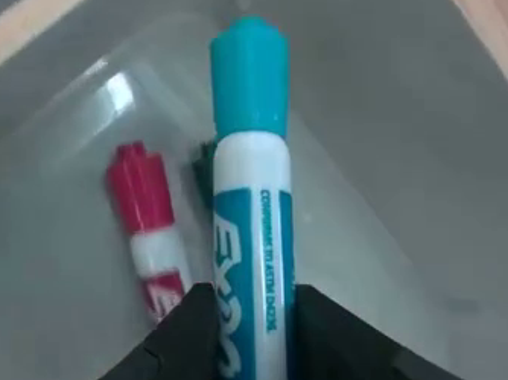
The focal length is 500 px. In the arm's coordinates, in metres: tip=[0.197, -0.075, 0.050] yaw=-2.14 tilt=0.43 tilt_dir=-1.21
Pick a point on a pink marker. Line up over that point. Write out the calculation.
Pink marker: pixel (145, 230)
Going straight down, the gripper lands at: (254, 300)
Offset right in the image: about -0.017 m
Offset up in the image: about 0.013 m
Image right, in the arm's axes = (cos(yaw), sin(yaw)) = (cos(-2.14), sin(-2.14)) = (-0.539, -0.842)
Image up, in the arm's axes = (-sin(yaw), cos(yaw)) = (0.842, -0.539)
Move = offset right * image right + offset up * image up = -0.017 * (-0.539, -0.842) + 0.013 * (0.842, -0.539) = (0.020, 0.007) m
New position = tip + move = (0.197, -0.075) + (0.020, 0.007) = (0.217, -0.068) m
Length of the move = sqrt(0.020^2 + 0.007^2) = 0.021 m
Lined up before moving (within 0.02 m)? 0.021 >= 0.02, so no
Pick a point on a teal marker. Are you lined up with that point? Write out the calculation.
Teal marker: pixel (250, 199)
Going straight down, the gripper lands at: (254, 300)
Offset right in the image: about -0.007 m
Offset up in the image: about 0.022 m
Image right, in the arm's axes = (cos(yaw), sin(yaw)) = (cos(-2.14), sin(-2.14)) = (-0.539, -0.842)
Image up, in the arm's axes = (-sin(yaw), cos(yaw)) = (0.842, -0.539)
Move = offset right * image right + offset up * image up = -0.007 * (-0.539, -0.842) + 0.022 * (0.842, -0.539) = (0.022, -0.006) m
New position = tip + move = (0.197, -0.075) + (0.022, -0.006) = (0.219, -0.081) m
Length of the move = sqrt(0.022^2 + (-0.006)^2) = 0.023 m
Lined up (within 0.02 m)? 0.023 >= 0.02, so no
